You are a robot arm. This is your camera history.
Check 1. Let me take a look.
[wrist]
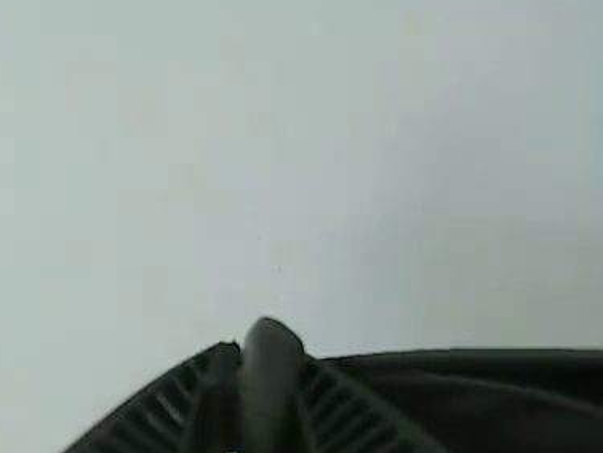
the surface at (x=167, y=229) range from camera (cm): 36.5
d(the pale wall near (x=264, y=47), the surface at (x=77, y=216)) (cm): 12.3
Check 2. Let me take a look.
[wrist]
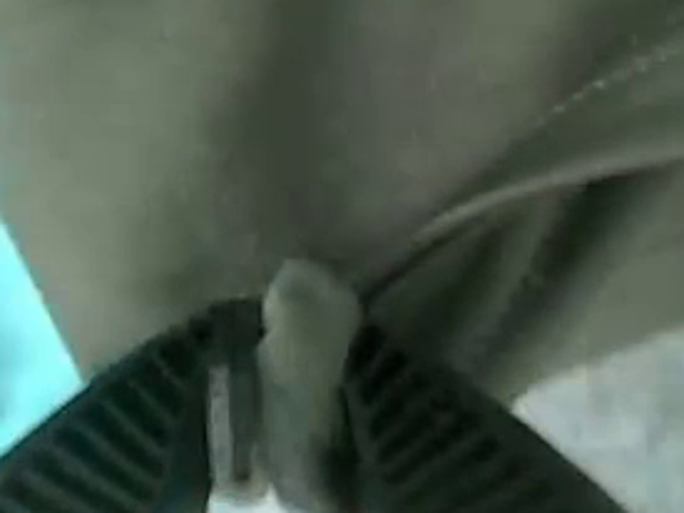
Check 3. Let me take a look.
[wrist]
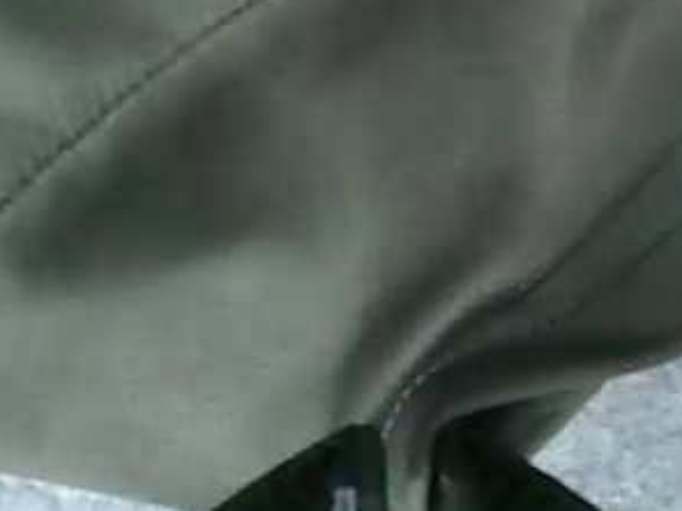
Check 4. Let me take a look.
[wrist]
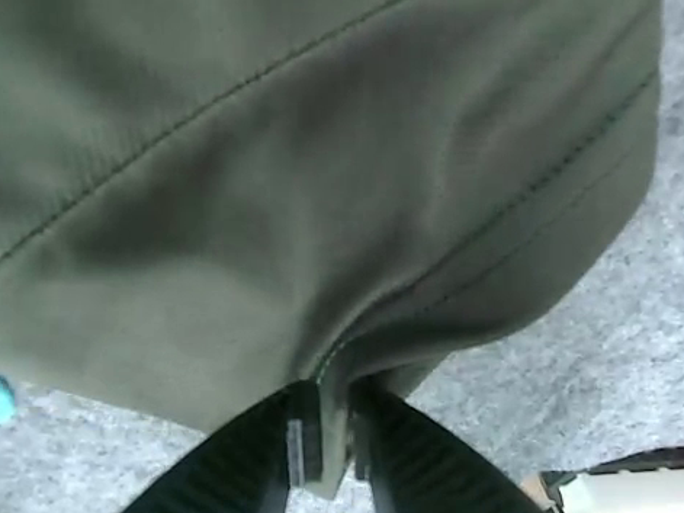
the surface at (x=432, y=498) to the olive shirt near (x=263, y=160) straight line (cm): 6.2
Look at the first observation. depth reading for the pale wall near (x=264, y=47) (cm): 33.8
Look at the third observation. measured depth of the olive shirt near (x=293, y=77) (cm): 11.7
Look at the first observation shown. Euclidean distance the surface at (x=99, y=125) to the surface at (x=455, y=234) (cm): 19.7
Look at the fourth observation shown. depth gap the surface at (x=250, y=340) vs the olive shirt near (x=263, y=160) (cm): 2.3
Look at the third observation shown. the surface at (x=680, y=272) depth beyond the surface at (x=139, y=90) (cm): 2.2
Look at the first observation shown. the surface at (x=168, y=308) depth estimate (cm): 38.4
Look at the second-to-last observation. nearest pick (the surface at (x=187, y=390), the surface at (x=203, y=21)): surface at (x=203, y=21)
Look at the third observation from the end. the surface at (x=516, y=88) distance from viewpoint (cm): 14.8
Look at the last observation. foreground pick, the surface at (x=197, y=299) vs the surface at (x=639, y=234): surface at (x=197, y=299)
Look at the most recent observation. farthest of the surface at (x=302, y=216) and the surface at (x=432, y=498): surface at (x=302, y=216)
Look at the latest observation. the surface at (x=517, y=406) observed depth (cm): 18.4
